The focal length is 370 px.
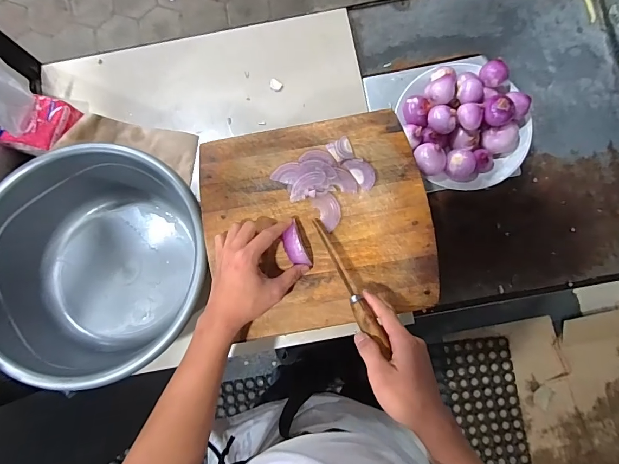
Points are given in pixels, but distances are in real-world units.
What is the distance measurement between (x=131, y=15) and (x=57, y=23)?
355mm

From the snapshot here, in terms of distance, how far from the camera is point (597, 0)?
0.708m

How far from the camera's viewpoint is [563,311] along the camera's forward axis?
55.31 inches

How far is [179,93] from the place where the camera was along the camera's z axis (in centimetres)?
71.2

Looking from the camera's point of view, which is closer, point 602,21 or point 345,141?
point 345,141

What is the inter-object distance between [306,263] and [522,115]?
430mm

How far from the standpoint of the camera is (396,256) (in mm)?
501

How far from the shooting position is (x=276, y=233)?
1.534ft

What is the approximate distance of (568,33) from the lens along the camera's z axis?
0.706 metres

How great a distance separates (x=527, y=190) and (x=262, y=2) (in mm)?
1633

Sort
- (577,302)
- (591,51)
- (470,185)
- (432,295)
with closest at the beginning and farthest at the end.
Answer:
(432,295)
(470,185)
(591,51)
(577,302)

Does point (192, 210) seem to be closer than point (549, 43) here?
Yes

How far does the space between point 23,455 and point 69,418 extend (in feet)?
0.289

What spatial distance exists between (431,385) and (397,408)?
45mm

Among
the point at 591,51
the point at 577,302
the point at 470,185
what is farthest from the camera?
the point at 577,302

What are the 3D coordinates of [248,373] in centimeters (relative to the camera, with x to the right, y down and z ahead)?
(-23.5, 54.7, 144.3)

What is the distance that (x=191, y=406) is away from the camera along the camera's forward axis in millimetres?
403

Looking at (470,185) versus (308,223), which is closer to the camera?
(308,223)

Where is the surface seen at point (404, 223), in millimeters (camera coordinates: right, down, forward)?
(129, -12, 506)

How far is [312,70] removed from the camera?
70.0 cm

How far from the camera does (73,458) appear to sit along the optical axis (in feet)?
2.189

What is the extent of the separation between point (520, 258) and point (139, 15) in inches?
78.20

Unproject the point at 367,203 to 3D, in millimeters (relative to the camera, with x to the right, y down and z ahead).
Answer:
(80, -40, 513)
